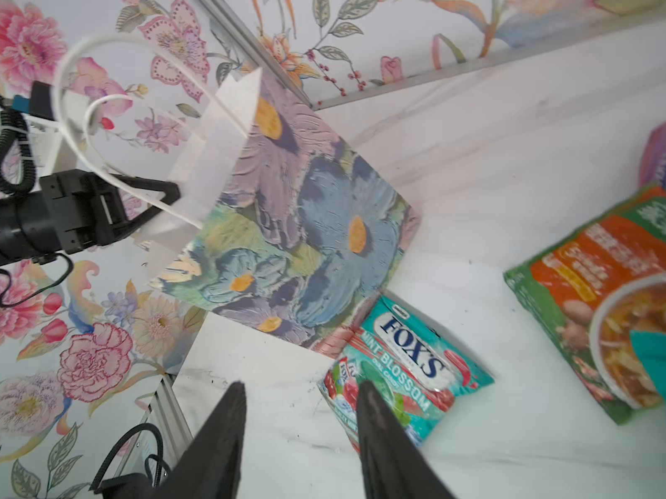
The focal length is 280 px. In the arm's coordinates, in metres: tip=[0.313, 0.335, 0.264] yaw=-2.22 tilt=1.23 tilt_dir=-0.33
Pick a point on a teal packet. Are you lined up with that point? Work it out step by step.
Teal packet: at (396, 353)
Going straight down, the gripper lands at: (485, 434)
Error right in the image ~ -0.051 m
Error up in the image ~ 0.068 m
Image right, in the arm's axes = (cos(yaw), sin(yaw)) = (cos(-2.22), sin(-2.22)) = (-0.605, -0.797)
Image up, in the arm's axes = (-sin(yaw), cos(yaw)) = (0.797, -0.605)
Move = error right * image right + error up * image up = -0.051 * (-0.605, -0.797) + 0.068 * (0.797, -0.605) = (0.085, 0.000) m
Goal = tip + move = (0.313, 0.335) + (0.085, 0.000) = (0.398, 0.335) m
Distance to move = sqrt(0.085**2 + 0.000**2) = 0.085 m
Lined up (within 0.02 m)? 0.085 >= 0.02, so no
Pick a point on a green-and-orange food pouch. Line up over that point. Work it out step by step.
Green-and-orange food pouch: at (618, 280)
Going straight down, the gripper lands at: (485, 434)
Error right in the image ~ 0.131 m
Error up in the image ~ 0.084 m
Image right, in the arm's axes = (cos(yaw), sin(yaw)) = (cos(-2.22), sin(-2.22)) = (-0.605, -0.797)
Image up, in the arm's axes = (-sin(yaw), cos(yaw)) = (0.797, -0.605)
Move = error right * image right + error up * image up = 0.131 * (-0.605, -0.797) + 0.084 * (0.797, -0.605) = (-0.012, -0.155) m
Goal = tip + move = (0.313, 0.335) + (-0.012, -0.155) = (0.301, 0.180) m
Distance to move = sqrt((-0.012)**2 + (-0.155)**2) = 0.155 m
Lined up to begin with (within 0.02 m)? 0.155 >= 0.02, so no
